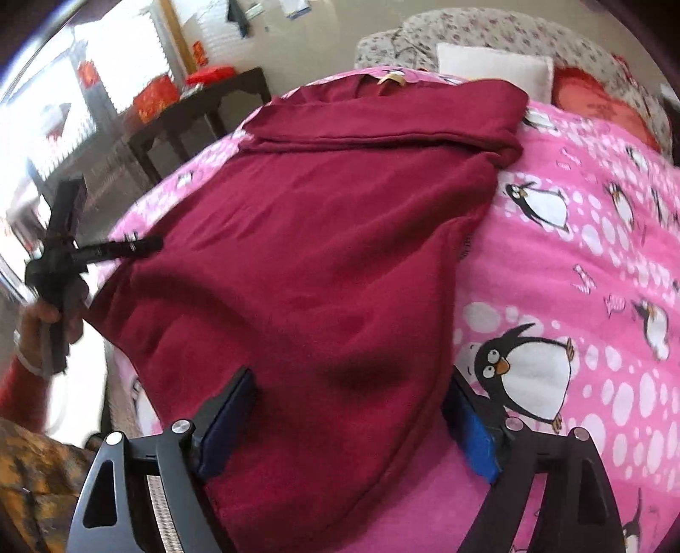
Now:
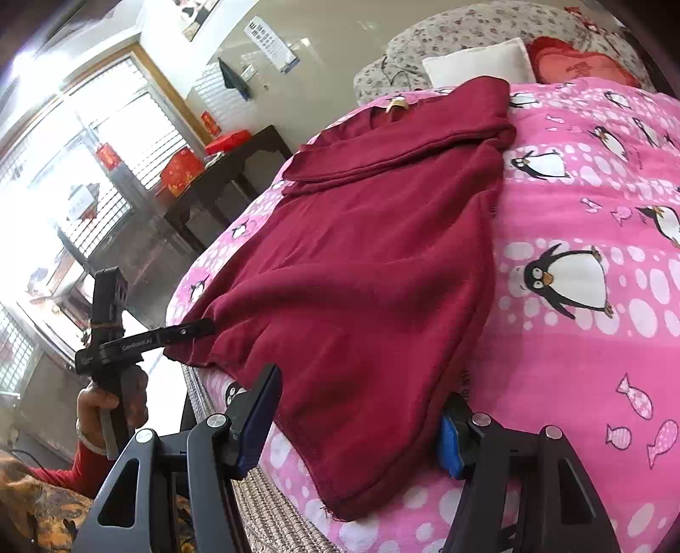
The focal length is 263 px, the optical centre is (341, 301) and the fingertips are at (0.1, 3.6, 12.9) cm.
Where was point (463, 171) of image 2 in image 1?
[445, 181]
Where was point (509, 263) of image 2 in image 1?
[465, 332]
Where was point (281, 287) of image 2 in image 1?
[196, 276]
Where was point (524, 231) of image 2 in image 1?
[496, 290]
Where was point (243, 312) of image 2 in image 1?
[157, 293]
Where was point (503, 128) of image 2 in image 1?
[508, 145]
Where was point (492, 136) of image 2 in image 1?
[492, 150]
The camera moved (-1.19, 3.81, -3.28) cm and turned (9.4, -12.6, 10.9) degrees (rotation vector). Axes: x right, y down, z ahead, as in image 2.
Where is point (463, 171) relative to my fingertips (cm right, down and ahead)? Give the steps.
Same point in image 1: (445, 181)
Lens distortion: too large to triangulate
Depth by eye ≈ 17.9 cm
Right of the camera ≈ 9.9 cm
Down from the camera ≈ -10.7 cm
From the fingertips = (right, down, depth) - fingertips = (9.9, -10.7, 17.9) - (0.1, 3.6, 12.9) = (9.8, -14.3, 5.0) cm
Is that point where the fingertips would close? no
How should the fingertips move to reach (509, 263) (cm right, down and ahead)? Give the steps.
Same point in image 1: (465, 332)
Lens distortion: too large to triangulate
Depth by eye ≈ 12.9 cm
Right of the camera ≈ 9.8 cm
Down from the camera ≈ -2.3 cm
From the fingertips = (right, down, depth) - fingertips = (9.8, -2.3, 12.9) - (0.1, 3.6, 12.9) = (9.7, -5.9, 0.0) cm
Is that point where the fingertips would close? no
